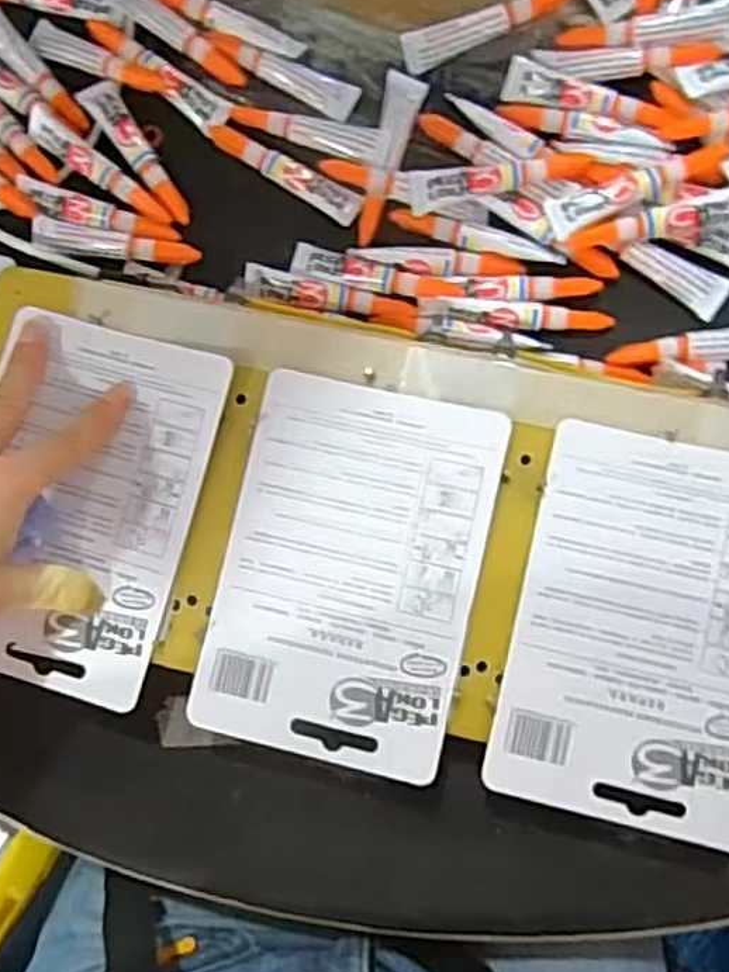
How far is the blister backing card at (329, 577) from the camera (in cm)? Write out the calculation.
Opposite edges: (398, 392), (307, 757)
Real size: about 16.8 cm
Size in pixels = sqrt((398 - 307)^2 + (757 - 392)^2) = 376 px
Focal length: about 890 px
Distance = focal length * real size / size in pixels = 890 * 16.8 / 376 = 39.8 cm
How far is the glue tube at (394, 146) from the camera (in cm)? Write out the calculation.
Opposite edges: (402, 72), (369, 245)
Real size: about 8.8 cm
Size in pixels = sqrt((402 - 369)^2 + (245 - 72)^2) = 176 px
Distance = focal length * real size / size in pixels = 890 * 8.8 / 176 = 44.5 cm
